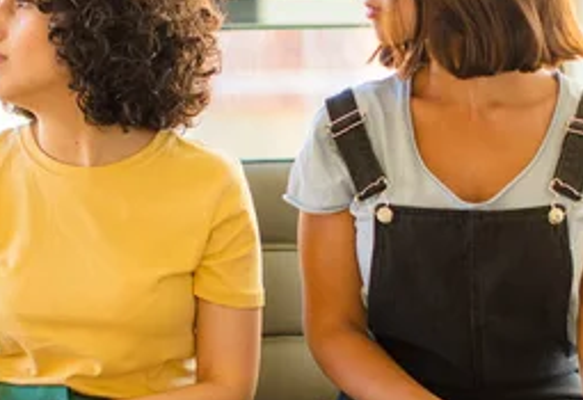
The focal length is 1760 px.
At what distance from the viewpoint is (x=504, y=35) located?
2324 mm

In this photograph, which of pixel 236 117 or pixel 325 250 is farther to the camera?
pixel 236 117

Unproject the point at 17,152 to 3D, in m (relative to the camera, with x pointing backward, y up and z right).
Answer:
(-2.44, 0.07, -0.38)

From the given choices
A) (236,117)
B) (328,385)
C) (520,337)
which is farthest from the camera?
(236,117)

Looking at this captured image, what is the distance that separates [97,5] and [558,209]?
0.67m

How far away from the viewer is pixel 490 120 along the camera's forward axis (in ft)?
7.87

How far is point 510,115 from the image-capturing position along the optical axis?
94.6 inches

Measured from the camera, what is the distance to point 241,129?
3.38m

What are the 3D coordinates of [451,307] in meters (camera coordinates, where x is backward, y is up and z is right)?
(-2.31, -0.14, 0.21)

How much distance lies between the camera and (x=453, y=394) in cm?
233

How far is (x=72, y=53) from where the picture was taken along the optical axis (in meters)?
2.38

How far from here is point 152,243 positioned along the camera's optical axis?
2349 mm

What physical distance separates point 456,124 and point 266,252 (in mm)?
624

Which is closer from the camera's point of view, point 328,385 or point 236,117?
point 328,385

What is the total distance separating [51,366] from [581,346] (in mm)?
707

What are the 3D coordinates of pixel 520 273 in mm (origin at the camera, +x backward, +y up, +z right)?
(-2308, -96, 299)

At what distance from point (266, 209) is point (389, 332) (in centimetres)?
62

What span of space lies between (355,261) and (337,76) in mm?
1096

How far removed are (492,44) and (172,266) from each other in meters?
0.51

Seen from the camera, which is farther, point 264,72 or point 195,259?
point 264,72

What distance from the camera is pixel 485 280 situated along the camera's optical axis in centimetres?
231

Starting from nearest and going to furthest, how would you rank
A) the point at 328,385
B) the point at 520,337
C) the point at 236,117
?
the point at 520,337 < the point at 328,385 < the point at 236,117

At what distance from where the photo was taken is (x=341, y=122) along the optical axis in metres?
2.39
